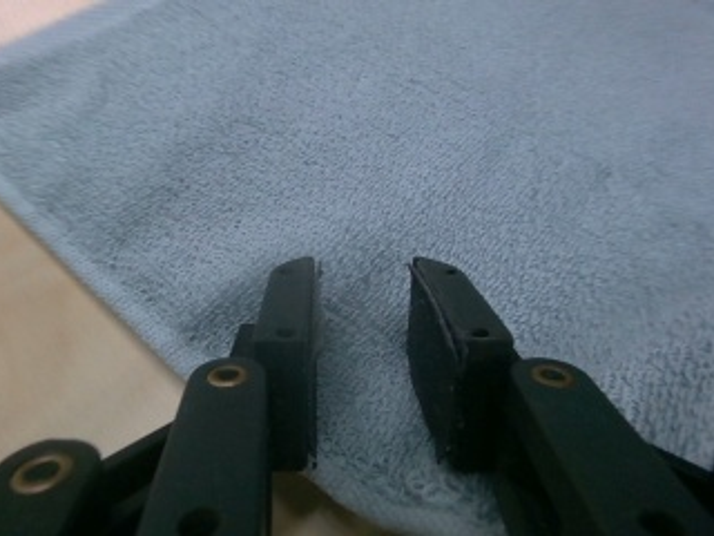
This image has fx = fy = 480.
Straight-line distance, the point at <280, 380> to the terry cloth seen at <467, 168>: 10 cm.
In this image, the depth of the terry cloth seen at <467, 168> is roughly 15 cm.
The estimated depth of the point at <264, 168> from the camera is 13 cm.
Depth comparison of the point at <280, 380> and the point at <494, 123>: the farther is the point at <494, 123>.
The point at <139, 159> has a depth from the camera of 12 cm.
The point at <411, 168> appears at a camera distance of 14 cm.
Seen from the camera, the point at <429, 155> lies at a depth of 15 cm.
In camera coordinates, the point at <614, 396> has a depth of 10 cm.
